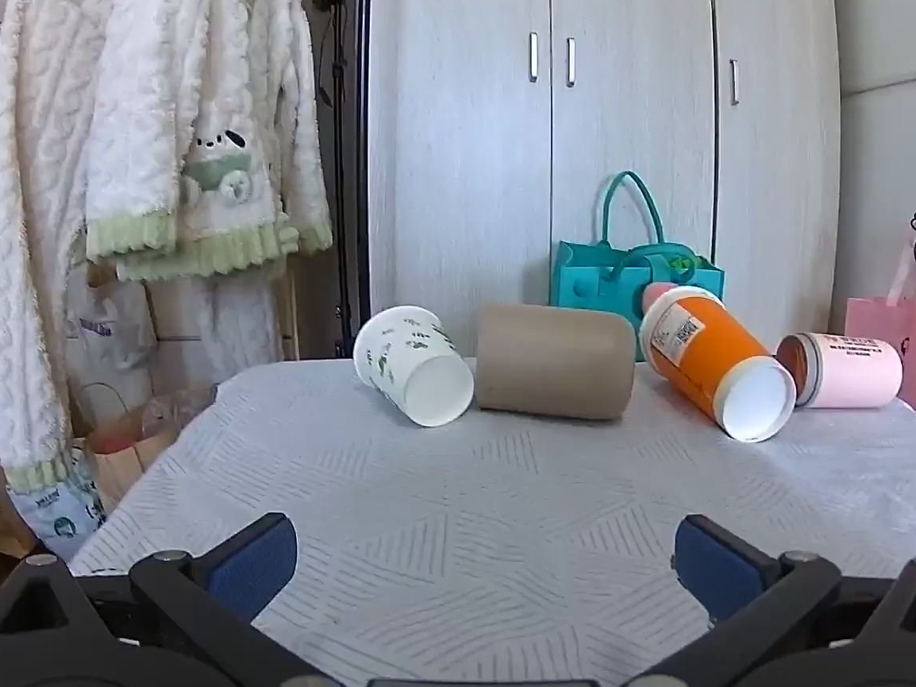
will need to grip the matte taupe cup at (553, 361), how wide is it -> 7.2 centimetres
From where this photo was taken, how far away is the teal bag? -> 91.3 centimetres
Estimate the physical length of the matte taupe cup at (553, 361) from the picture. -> 10.3 centimetres
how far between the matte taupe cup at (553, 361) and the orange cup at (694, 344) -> 11.0 centimetres
